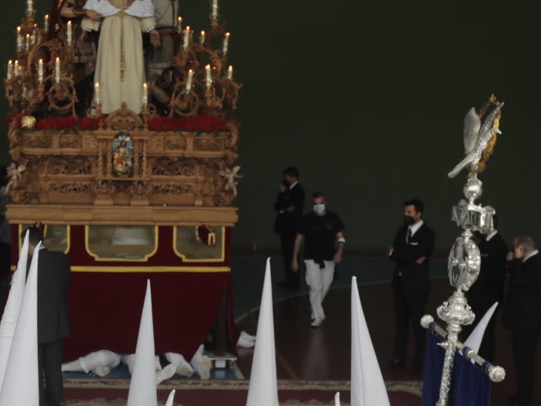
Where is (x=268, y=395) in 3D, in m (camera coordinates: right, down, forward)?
(-0.01, 0.91, 5.66)

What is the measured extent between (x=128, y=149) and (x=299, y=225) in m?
5.07

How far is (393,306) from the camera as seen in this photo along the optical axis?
16522 millimetres

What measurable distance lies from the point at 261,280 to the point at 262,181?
3.25 metres

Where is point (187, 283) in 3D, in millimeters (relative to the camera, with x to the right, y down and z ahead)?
(-845, 813, 12170)

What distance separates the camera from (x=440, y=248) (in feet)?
70.9

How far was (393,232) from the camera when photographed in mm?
21158

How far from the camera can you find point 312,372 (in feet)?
41.4

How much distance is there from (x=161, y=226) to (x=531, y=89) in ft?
36.5

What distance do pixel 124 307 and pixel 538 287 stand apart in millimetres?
3991

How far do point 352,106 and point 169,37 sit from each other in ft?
26.8

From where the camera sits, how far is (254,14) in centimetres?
2064

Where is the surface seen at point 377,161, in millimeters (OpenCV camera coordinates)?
(1808, -699, 21204)

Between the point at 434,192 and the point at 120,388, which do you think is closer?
the point at 120,388

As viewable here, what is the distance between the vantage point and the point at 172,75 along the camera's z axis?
13.1 meters

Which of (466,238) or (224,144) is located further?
(224,144)

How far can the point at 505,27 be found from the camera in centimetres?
2125

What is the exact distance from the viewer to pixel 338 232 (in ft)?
48.3

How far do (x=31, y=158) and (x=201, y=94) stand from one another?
1931 mm

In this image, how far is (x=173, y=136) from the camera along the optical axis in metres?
12.4

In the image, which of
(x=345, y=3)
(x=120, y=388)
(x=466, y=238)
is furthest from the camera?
(x=345, y=3)

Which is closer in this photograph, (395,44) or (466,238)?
(466,238)

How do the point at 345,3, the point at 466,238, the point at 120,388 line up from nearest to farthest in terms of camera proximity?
the point at 466,238, the point at 120,388, the point at 345,3
